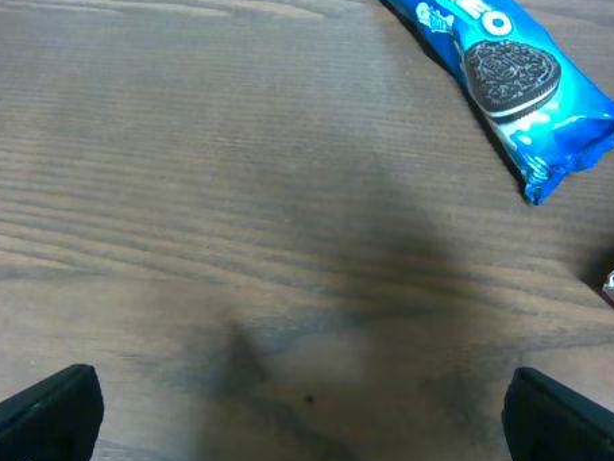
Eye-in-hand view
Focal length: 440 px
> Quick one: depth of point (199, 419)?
It's about 6.5 in away.
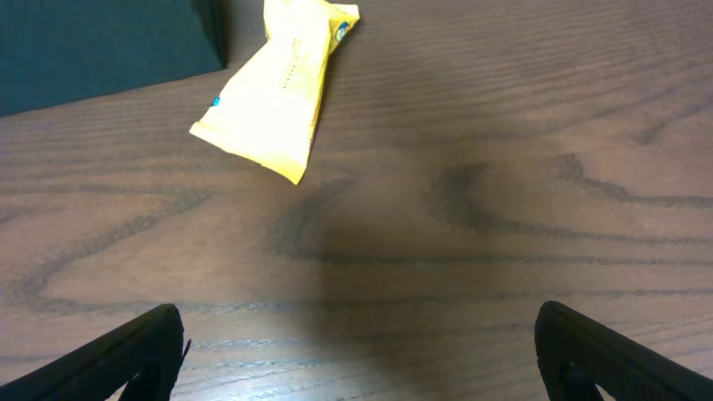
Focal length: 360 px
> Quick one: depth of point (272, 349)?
It's about 7.3 in away.
